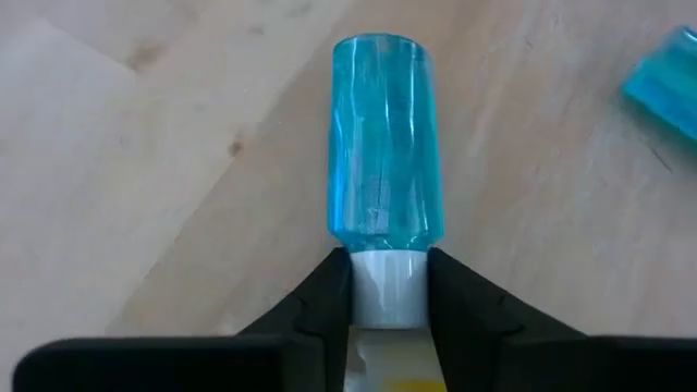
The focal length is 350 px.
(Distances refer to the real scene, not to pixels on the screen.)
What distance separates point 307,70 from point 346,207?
2.19 inches

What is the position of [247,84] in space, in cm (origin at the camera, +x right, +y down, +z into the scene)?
(-3.4, -3.8, 11.7)

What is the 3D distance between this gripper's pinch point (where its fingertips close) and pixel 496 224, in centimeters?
3.8

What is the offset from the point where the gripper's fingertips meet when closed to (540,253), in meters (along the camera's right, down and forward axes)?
(0.050, -0.002, 0.003)

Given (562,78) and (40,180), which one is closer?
(40,180)

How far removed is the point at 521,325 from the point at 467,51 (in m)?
0.100

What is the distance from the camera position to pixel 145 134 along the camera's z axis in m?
0.110

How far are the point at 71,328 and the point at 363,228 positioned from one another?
0.281 feet

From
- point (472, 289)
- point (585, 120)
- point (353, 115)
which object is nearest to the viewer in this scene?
point (472, 289)

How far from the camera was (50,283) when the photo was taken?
9.8cm

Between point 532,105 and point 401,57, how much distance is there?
5.6 cm

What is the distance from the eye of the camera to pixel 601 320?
0.109 meters

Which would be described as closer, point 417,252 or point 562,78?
point 417,252

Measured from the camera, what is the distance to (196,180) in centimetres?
10.8

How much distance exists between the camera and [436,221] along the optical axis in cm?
9.2

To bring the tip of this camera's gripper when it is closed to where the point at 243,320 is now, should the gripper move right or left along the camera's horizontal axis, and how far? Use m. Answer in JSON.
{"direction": "left", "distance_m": 0.041}

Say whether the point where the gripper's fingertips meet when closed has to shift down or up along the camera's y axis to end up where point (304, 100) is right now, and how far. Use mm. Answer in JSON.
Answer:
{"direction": "up", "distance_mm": 52}

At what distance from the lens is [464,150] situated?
11.8 cm

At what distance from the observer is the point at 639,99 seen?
125 mm

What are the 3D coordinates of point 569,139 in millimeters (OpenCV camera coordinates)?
(76, -21, 122)

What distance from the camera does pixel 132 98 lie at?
0.112 meters

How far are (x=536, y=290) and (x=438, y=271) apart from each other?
0.141 ft

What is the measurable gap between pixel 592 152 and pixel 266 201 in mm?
112

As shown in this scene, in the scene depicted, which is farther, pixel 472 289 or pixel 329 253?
pixel 329 253

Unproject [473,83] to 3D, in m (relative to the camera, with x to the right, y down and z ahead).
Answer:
(0.043, -0.041, 0.124)

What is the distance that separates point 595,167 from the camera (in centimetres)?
12.0

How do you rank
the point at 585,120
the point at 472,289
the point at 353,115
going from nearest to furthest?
the point at 472,289 → the point at 353,115 → the point at 585,120
